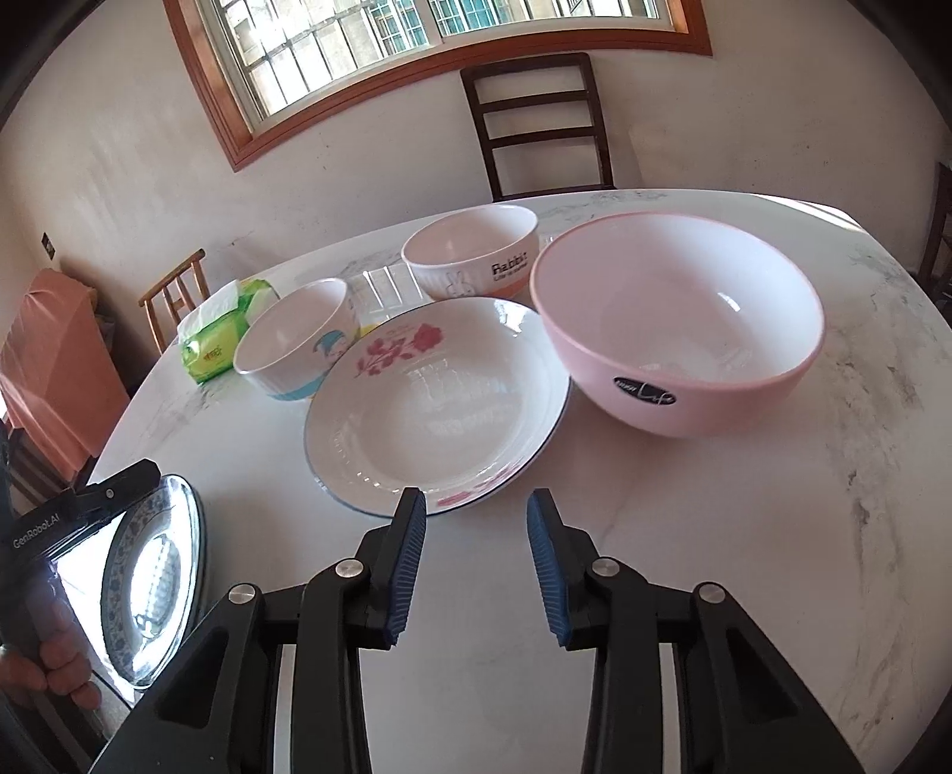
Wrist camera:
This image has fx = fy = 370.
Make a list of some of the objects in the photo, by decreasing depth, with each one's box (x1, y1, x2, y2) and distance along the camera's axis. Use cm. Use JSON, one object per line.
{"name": "light wooden chair", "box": [139, 249, 210, 354], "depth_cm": 101.6}
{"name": "clear plastic container", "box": [347, 261, 431, 336], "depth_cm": 37.4}
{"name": "green tissue pack", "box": [177, 279, 278, 384], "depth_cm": 34.8}
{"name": "white rabbit bowl", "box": [401, 204, 539, 300], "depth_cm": 31.9}
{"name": "white floral plate", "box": [305, 298, 570, 517], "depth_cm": 24.7}
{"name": "white and blue bowl", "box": [233, 279, 359, 401], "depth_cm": 23.9}
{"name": "large pink bowl", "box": [530, 213, 825, 437], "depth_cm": 18.7}

